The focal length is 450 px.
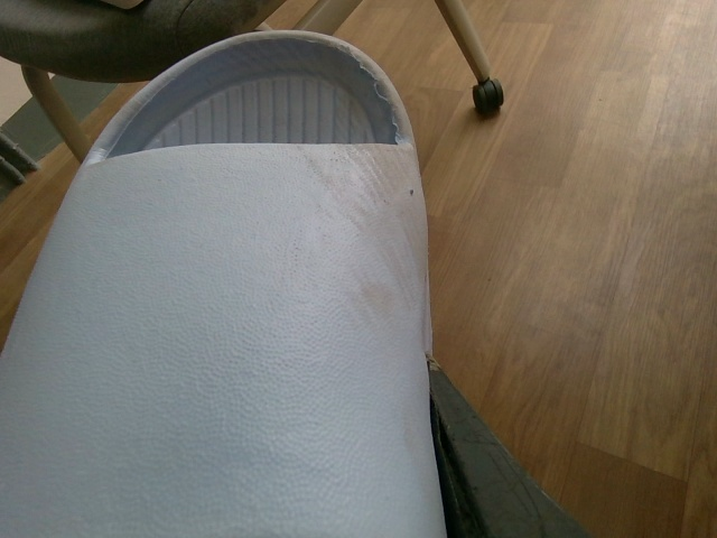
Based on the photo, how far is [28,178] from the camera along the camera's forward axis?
3.251 feet

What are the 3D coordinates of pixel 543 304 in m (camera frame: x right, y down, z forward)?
(0.241, 0.038, 0.578)

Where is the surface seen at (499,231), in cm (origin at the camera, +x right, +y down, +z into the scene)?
(20.3, -6.3, 64.4)

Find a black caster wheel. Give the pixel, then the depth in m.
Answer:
(486, 95), 0.733 m

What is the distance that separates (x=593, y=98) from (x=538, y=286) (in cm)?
35.7

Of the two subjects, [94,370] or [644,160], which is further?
[644,160]

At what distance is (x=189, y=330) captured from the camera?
0.06 m

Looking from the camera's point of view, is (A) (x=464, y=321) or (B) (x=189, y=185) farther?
(A) (x=464, y=321)

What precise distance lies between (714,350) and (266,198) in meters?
0.60

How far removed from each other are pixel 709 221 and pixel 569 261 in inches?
7.06

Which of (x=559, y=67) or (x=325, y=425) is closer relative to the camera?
(x=325, y=425)

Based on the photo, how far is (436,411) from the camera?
7.2 centimetres

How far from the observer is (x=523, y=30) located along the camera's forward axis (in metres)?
0.85

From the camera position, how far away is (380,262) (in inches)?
2.86

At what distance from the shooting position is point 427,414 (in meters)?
0.07

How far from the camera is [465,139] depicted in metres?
0.75

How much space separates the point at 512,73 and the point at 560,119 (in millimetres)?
144

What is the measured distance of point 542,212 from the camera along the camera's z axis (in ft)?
2.10
